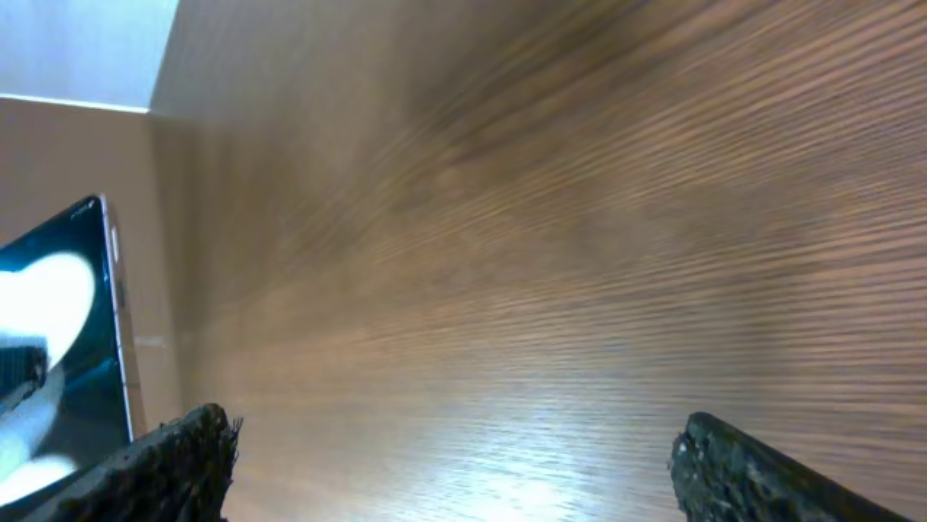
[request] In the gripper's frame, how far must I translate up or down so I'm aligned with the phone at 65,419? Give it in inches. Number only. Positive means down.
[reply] 2
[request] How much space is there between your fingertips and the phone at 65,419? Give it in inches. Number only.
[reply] 6
